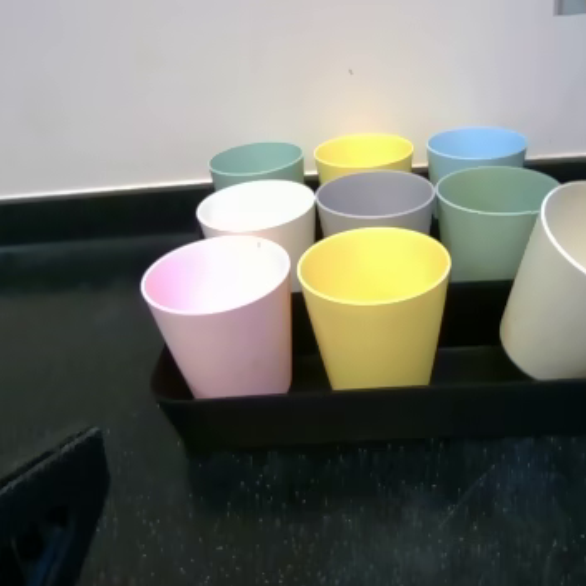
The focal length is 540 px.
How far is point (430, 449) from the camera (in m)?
0.295
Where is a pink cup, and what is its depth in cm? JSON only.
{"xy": [218, 283], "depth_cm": 33.2}
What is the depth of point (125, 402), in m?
0.347
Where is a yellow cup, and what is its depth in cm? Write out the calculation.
Location: (372, 271)
Edges: (372, 228), (380, 385)
Apparent size = √((380 − 372)² + (385 − 228)²) = 157 px
Physical size ≈ 9.4 cm
Depth = focal length × physical size ÷ apparent size = 540 × 9.4 ÷ 157 = 32.3 cm
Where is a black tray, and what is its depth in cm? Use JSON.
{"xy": [480, 399], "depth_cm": 28.0}
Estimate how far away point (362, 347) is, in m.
0.279
